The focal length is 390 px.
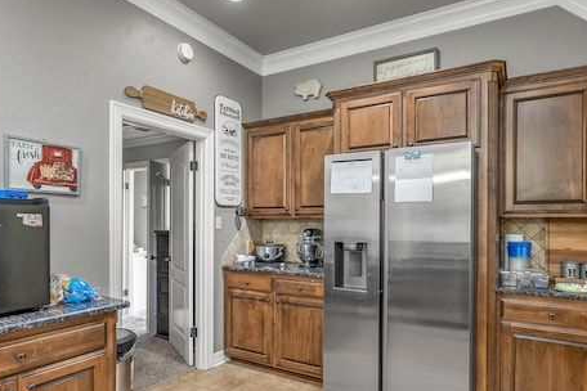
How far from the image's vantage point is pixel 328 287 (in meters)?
2.63

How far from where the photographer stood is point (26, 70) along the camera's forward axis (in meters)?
2.19

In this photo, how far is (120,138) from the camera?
8.72 ft

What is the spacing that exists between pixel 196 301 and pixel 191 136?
1.45 meters

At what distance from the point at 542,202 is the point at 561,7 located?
1418 millimetres

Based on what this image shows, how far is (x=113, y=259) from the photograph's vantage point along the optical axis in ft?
8.25

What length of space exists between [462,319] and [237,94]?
2757 mm

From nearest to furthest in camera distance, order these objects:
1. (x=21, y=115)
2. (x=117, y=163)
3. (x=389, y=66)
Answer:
(x=21, y=115) < (x=117, y=163) < (x=389, y=66)

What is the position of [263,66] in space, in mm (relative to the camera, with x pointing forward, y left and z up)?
(4093, 313, 1315)

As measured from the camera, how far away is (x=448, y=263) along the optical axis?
2.27 metres

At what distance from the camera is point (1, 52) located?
82.7 inches

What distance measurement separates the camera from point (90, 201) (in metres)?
2.43

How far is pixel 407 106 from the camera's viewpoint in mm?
2717

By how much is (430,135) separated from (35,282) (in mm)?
2388

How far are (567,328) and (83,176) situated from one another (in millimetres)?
3040

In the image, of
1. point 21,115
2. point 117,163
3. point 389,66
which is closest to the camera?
point 21,115

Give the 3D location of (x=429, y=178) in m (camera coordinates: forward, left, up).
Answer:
(2.34, -0.81, 0.10)

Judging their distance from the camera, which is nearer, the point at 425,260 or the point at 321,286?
the point at 425,260

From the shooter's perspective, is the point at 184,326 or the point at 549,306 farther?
the point at 184,326

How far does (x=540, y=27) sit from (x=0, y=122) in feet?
11.6

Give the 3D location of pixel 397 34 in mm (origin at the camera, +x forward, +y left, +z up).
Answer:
(3394, -873, 1350)

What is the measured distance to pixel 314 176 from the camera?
3432mm

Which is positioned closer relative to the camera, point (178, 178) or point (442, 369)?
point (442, 369)
